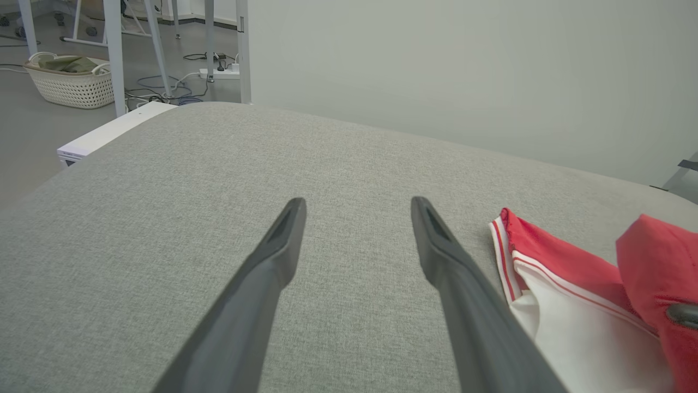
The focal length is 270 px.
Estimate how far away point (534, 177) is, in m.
0.409
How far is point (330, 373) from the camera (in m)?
0.168
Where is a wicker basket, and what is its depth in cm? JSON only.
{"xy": [70, 82], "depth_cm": 92.5}
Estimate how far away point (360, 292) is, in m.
0.210
